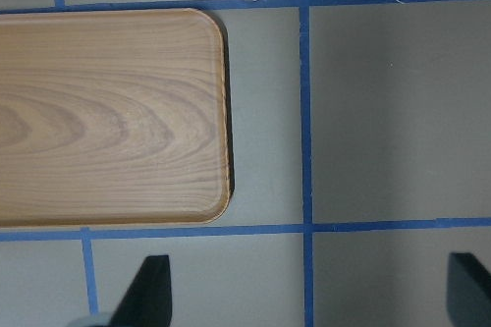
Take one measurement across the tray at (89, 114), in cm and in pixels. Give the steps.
Actual size ≈ 22.5 cm
Edges: (88, 12), (93, 223)
Size in the image = √((93 - 88)² + (223 - 12)²) = 211 px
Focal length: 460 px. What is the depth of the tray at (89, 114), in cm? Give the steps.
Distance from the camera = focal length × actual size / size in the image = 460 × 22.5 / 211 = 49.1 cm
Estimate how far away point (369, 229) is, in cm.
49.5
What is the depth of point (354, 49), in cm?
46.1
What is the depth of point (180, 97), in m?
0.468
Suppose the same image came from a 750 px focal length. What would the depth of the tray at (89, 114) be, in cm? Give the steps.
Distance from the camera = focal length × actual size / size in the image = 750 × 22.5 / 211 = 80.0 cm
